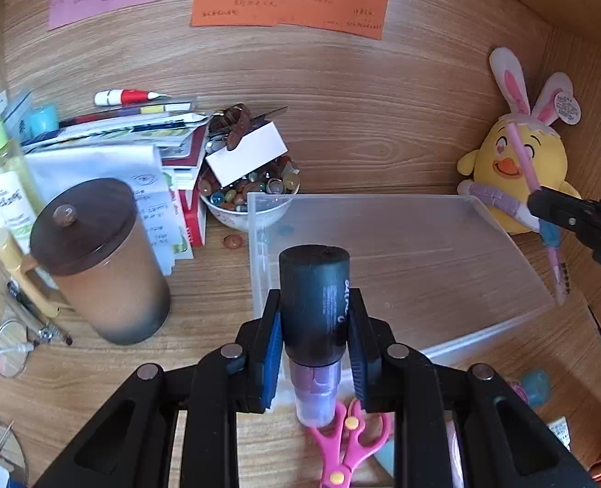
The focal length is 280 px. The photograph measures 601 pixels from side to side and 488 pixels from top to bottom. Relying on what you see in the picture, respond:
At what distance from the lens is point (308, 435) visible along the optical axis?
0.172 meters

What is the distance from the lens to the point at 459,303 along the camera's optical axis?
0.264m

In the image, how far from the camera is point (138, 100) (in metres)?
0.227

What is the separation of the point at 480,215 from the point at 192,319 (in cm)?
32.0

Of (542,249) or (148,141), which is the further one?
(542,249)

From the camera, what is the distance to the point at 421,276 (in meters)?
0.289

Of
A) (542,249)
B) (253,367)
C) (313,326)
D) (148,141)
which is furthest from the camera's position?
(542,249)

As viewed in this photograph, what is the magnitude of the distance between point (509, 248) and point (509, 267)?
2.1cm

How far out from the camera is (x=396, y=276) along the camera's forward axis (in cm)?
28.7

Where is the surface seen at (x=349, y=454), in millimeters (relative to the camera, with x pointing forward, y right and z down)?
(150, 31, 144)

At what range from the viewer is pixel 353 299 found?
0.110m

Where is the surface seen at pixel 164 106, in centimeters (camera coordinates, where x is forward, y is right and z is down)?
(21.7, -12.9, -12.5)

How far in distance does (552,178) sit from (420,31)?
0.262m

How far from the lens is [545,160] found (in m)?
0.255

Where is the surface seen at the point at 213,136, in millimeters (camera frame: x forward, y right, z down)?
(259, -89, -107)

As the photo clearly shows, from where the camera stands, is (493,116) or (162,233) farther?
(493,116)

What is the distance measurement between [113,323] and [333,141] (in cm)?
31.3

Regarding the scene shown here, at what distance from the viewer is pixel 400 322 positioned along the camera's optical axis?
0.811 ft

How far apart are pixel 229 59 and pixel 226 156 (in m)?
0.112

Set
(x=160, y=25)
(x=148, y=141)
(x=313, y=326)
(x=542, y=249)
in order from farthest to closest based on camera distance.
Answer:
(x=542, y=249), (x=160, y=25), (x=148, y=141), (x=313, y=326)

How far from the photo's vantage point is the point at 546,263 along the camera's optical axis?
12.42 inches

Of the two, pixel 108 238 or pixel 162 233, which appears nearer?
pixel 108 238

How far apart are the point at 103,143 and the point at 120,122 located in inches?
1.68
